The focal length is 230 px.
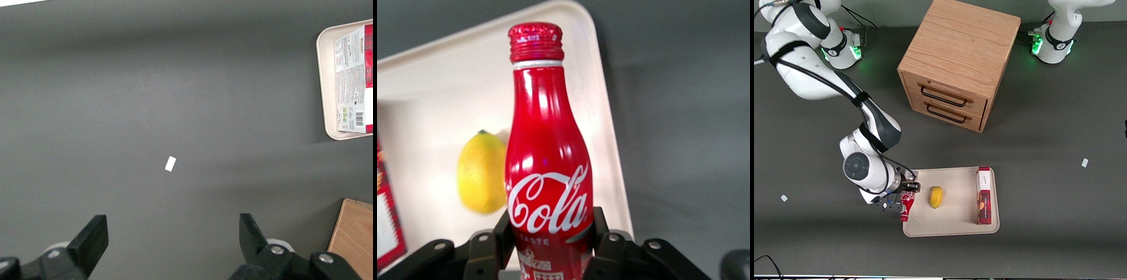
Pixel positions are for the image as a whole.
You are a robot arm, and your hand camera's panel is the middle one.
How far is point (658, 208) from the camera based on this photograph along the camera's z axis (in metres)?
0.224

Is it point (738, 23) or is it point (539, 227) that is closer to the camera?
point (539, 227)

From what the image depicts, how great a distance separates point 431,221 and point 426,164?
7.3cm

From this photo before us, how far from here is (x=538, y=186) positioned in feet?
0.343

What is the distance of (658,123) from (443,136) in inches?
9.40

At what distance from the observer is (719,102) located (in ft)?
0.657

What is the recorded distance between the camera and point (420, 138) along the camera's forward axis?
0.885ft

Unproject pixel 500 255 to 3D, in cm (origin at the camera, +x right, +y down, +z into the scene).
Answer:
(-3.3, 5.7, 11.1)

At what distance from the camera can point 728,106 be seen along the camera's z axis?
19.9 centimetres

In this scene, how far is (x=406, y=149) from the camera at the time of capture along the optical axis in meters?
0.275

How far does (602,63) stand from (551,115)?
136 mm

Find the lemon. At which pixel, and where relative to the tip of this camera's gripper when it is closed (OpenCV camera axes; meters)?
[480, 173], offset (-0.067, -0.023, 0.048)

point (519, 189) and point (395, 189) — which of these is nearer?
point (519, 189)

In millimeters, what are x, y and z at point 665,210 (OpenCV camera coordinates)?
(99, 71, 223)

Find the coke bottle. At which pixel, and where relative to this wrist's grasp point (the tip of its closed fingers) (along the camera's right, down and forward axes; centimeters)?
(546, 174), offset (0.1, -3.7, -5.1)

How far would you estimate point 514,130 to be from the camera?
0.361ft

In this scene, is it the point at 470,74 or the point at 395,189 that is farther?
the point at 395,189

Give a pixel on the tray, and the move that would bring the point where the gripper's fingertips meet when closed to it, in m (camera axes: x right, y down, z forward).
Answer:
(610,146), offset (0.054, -0.048, 0.070)

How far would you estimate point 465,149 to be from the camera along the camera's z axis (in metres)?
0.213

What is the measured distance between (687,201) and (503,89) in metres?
0.220
